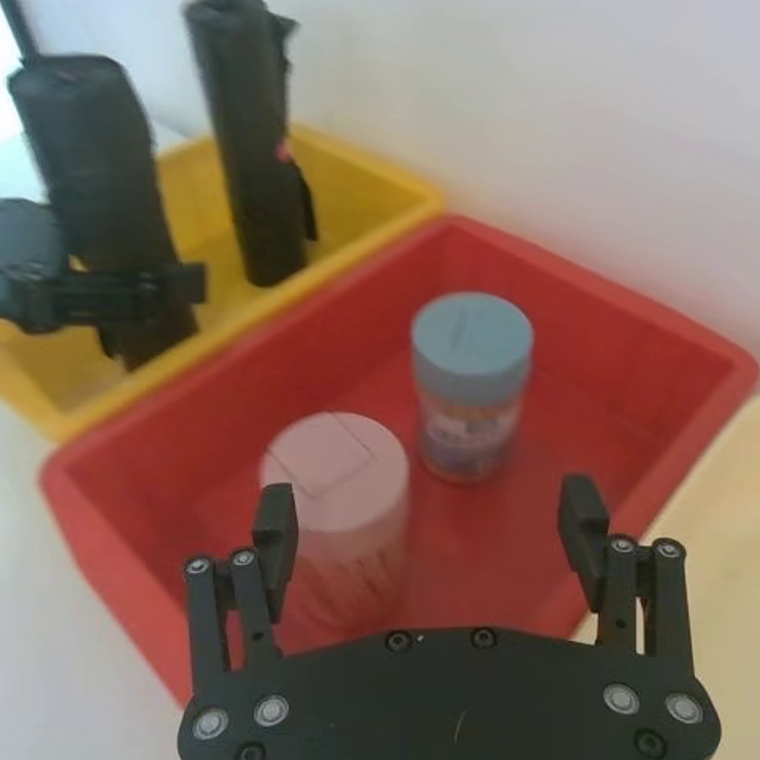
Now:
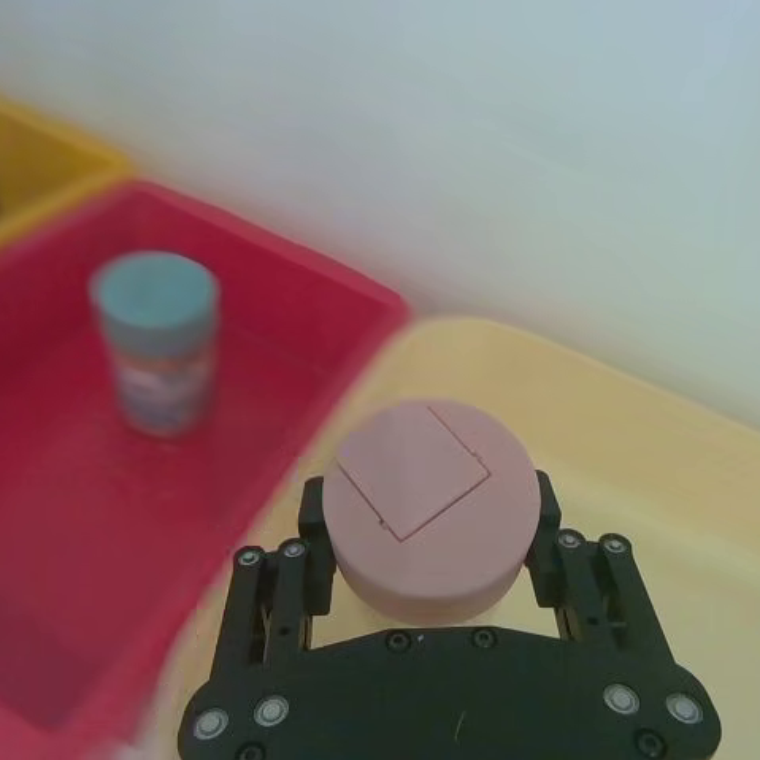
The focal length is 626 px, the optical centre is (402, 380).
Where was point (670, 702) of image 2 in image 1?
on the gripper
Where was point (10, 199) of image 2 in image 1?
[334, 236]
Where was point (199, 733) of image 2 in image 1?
on the gripper
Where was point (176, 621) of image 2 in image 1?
hidden
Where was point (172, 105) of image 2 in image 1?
[489, 137]
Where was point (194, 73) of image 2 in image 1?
[516, 102]
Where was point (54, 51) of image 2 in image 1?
[383, 95]
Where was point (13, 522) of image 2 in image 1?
hidden
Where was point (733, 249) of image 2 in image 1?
out of view
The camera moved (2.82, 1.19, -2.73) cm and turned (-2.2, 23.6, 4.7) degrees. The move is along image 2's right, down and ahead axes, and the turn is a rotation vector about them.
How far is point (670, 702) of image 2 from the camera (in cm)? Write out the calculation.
Match in image 1: it moves with the camera, so can't triangulate
Depth ≈ 10.3 cm
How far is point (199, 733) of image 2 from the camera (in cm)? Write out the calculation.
Match in image 1: it moves with the camera, so can't triangulate
Depth ≈ 10.3 cm
